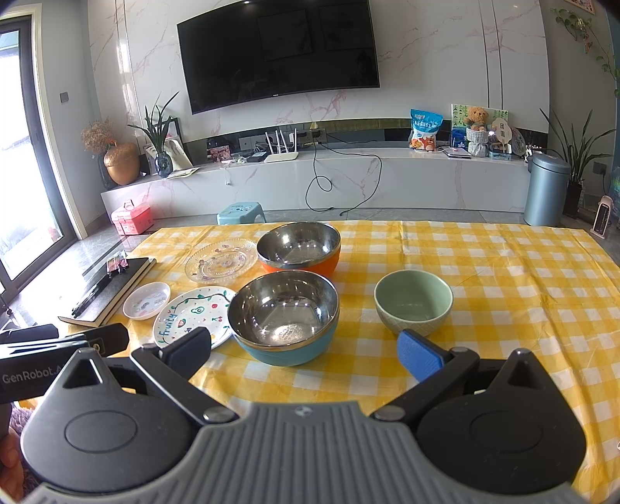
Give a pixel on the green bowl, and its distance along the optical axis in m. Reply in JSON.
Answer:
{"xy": [414, 302], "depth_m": 0.361}

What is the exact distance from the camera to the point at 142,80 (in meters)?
1.62

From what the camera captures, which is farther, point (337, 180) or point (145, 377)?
point (337, 180)

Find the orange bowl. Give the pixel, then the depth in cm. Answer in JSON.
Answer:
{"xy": [299, 250], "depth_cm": 45.9}

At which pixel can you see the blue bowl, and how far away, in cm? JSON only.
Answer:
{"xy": [283, 316], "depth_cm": 34.1}

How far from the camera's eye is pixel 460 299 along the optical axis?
0.37 metres

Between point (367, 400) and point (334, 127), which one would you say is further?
point (334, 127)

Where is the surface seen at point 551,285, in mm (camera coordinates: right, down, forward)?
(410, 40, 353)

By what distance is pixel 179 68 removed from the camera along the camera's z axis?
153.6 cm

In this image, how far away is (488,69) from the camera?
1.18 metres

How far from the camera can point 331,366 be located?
31.9cm

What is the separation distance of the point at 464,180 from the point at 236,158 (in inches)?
55.00

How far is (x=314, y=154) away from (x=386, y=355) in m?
1.44

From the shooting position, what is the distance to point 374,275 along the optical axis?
0.45m

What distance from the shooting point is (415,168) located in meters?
1.42

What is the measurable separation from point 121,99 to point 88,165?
0.65 m

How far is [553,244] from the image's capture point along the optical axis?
44.3 cm

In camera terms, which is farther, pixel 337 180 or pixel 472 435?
pixel 337 180

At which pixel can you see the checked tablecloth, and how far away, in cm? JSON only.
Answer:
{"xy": [504, 279], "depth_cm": 39.0}

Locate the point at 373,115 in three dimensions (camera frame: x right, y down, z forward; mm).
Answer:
(406, -864, 1540)

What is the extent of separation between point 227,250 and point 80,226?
2269mm
